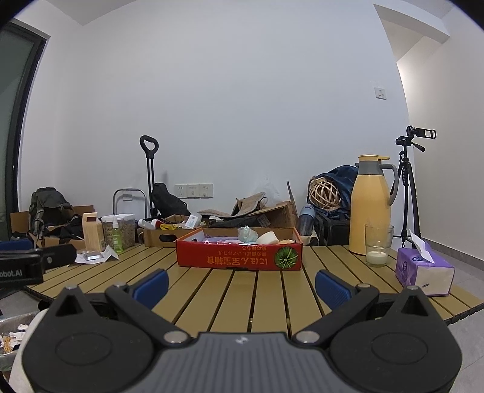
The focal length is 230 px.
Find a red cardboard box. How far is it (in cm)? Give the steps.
Location: (192, 253)
Endpoints: (176, 249), (302, 249)
Apparent span = 302 - 176 = 126 px
Real span: about 32.2 cm
Depth = focal length * real span / apparent span = 230 * 32.2 / 126 = 58.8 cm
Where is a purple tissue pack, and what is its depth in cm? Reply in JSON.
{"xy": [409, 258], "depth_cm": 35.9}
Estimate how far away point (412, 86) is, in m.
1.763
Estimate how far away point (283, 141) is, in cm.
129.1
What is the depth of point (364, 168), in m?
0.616
